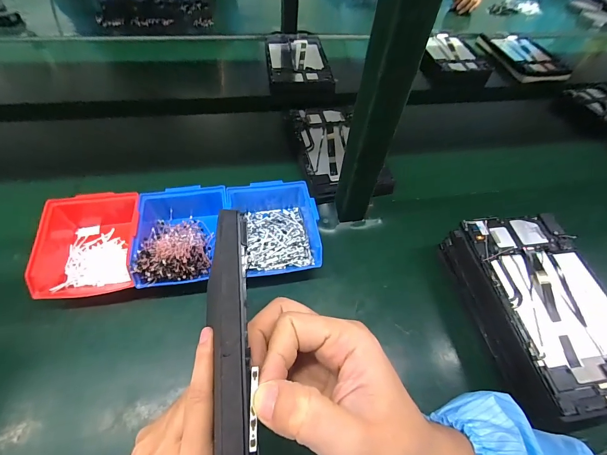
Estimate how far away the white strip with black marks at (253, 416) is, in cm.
15.7
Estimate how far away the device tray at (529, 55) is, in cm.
93.1
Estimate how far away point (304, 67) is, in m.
0.808
